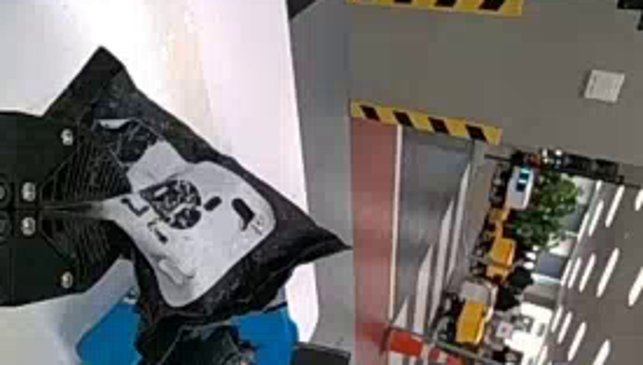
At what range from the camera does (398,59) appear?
8.334ft

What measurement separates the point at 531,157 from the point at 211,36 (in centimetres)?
799.7

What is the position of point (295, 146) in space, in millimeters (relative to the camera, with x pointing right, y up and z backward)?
(-36, 48, -682)

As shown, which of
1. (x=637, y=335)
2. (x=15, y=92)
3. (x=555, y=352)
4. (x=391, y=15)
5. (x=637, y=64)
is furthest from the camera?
(x=555, y=352)

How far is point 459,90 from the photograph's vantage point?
2.490 metres

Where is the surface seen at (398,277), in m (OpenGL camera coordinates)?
(0.732, -0.915, -4.881)

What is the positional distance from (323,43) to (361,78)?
0.374 m

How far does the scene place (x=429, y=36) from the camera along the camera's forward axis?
240.9 centimetres

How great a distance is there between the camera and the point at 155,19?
402mm

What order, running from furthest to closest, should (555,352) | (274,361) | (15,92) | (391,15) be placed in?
(555,352), (391,15), (274,361), (15,92)

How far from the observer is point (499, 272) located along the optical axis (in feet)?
25.430

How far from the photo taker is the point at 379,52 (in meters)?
2.565

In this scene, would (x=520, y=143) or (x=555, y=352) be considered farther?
(x=555, y=352)

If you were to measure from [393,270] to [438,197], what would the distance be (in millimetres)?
1369

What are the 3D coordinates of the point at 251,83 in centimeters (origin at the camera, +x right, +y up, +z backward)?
(-7.7, 10.7, -54.9)

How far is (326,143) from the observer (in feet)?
8.740

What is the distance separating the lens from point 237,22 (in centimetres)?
50.2

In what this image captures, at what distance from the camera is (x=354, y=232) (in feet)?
11.225

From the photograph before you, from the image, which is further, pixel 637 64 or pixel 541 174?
pixel 541 174

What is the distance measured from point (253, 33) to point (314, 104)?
191.2 cm

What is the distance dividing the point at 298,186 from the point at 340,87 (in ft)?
6.619

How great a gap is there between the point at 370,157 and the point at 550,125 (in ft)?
4.063

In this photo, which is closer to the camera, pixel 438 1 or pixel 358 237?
pixel 438 1
